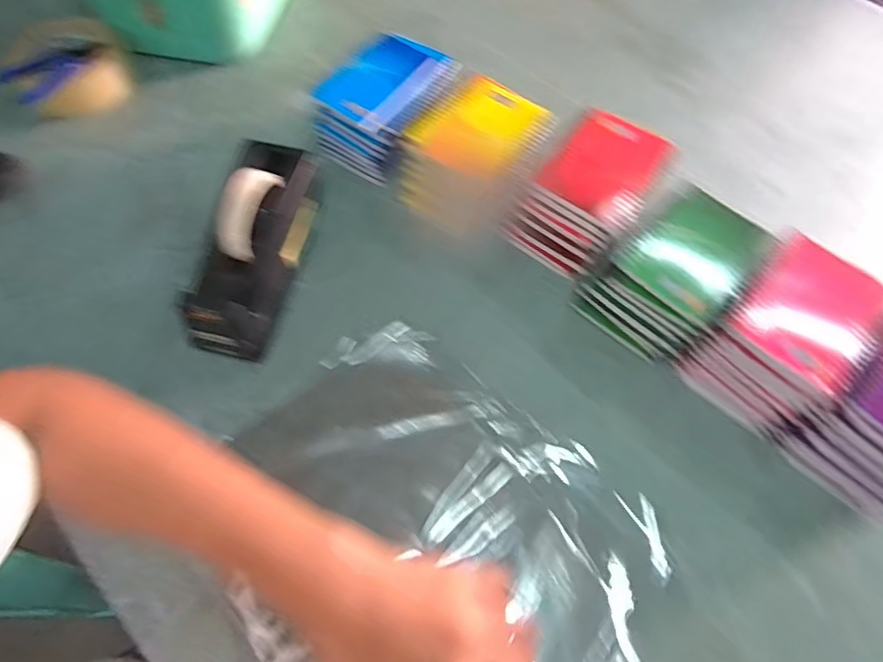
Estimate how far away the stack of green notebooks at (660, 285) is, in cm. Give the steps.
Edge pixels: (728, 207), (613, 338)
True span ≈ 17.3 cm
Span in pixels = √((728 - 613)² + (338 - 207)²) = 174 px
Focal length ≈ 560 px
Depth = focal length × true span / span in pixels = 560 × 17.3 / 174 = 55.7 cm
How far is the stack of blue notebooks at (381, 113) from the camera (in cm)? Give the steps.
Edge pixels: (412, 40), (334, 160)
True span ≈ 16.4 cm
Span in pixels = √((412 - 334)² + (160 - 40)²) = 143 px
Depth = focal length × true span / span in pixels = 560 × 16.4 / 143 = 64.2 cm
